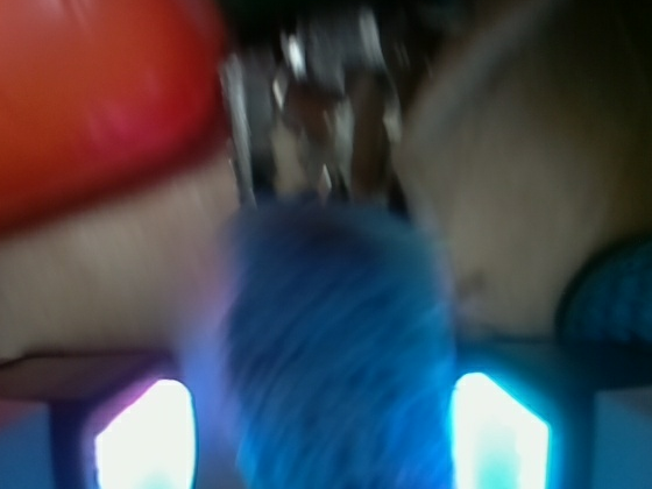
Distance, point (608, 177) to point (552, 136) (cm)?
That's roughly 1.4 cm.
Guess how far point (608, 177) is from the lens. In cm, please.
7.0 cm, roughly.
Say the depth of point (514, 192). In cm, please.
About 7.0 cm from the camera.
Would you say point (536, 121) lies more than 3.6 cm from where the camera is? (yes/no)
Yes.
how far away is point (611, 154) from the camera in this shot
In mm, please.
70 mm or so.
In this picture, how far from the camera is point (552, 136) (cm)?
Point (552, 136) sits about 6.9 cm away.
